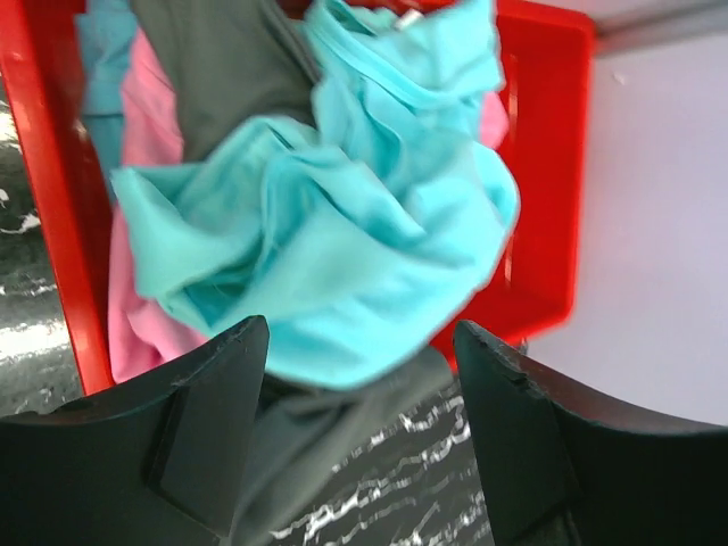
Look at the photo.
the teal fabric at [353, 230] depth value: 0.224 metres
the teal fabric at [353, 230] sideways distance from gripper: left 0.005 metres
